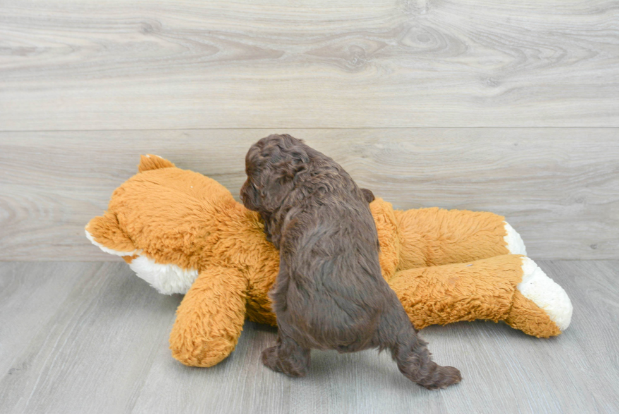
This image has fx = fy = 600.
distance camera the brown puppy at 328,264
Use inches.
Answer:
I'd estimate 23.9 inches.
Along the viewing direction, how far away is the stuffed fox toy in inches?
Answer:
About 28.4 inches from the camera.
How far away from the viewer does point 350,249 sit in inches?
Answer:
I'd say 24.3 inches.
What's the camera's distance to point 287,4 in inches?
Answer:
Close to 30.3 inches.
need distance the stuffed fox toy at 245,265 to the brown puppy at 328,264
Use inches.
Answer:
That's roughly 5.9 inches.
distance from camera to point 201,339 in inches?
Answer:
26.1 inches.
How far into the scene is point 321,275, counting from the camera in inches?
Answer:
It's about 23.8 inches away.
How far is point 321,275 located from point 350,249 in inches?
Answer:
Roughly 1.6 inches.
